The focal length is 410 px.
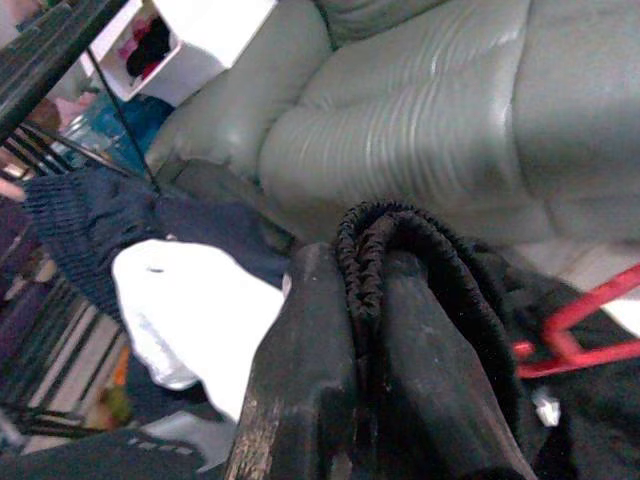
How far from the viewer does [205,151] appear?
82.5 cm

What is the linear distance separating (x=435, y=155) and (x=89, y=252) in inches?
18.27

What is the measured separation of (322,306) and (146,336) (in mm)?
209

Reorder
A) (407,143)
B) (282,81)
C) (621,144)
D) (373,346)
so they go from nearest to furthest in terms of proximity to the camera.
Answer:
1. (373,346)
2. (621,144)
3. (407,143)
4. (282,81)

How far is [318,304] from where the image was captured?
65 millimetres

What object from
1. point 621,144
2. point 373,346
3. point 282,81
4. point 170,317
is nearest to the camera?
point 373,346

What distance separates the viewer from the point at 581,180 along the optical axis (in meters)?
0.507

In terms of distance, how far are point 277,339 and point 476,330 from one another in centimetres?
5.4

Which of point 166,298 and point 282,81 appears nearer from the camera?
point 166,298

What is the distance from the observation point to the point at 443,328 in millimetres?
63

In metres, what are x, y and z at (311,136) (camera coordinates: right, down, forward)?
(-0.020, -0.193, 0.758)

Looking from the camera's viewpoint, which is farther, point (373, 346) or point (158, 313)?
point (158, 313)

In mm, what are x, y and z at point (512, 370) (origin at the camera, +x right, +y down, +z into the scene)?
(44, 30, 92)

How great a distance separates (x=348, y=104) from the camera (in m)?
0.799

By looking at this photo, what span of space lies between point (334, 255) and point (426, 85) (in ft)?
2.106

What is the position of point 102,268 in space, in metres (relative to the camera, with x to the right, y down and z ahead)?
(-0.140, 0.018, 0.257)

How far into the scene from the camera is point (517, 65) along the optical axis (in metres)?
0.549

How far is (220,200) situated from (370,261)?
3.047 ft

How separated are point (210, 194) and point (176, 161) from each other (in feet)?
0.345

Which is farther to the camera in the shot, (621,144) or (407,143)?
(407,143)

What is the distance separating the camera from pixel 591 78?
459 mm

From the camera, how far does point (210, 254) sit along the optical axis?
247 millimetres

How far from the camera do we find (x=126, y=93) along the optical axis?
95.1cm
